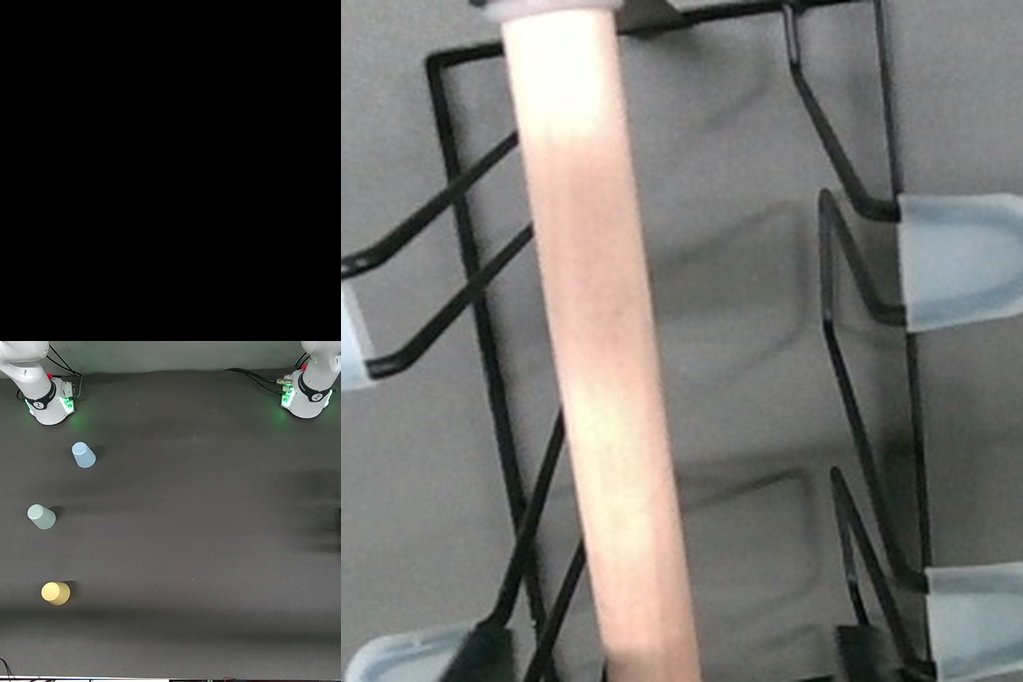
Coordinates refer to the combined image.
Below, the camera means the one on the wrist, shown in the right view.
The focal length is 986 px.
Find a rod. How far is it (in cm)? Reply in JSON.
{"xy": [588, 239], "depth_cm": 12.2}
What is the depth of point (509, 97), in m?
0.29
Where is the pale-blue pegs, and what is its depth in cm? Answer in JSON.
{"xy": [973, 262], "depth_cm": 14.9}
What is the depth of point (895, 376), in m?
0.31
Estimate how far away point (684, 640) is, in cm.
13.9
